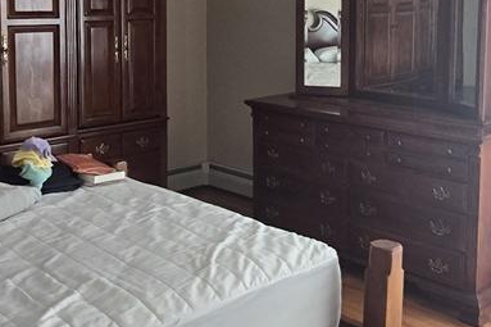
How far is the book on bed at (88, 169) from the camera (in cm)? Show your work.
Opposite edges: (58, 160), (126, 164)
Actual size ≈ 31.3 cm
Size in pixels = √((126 - 58)² + (164 - 160)²) = 68 px
Focal length ≈ 710 px
Depth = focal length × actual size / size in pixels = 710 × 31.3 / 68 = 326.8 cm
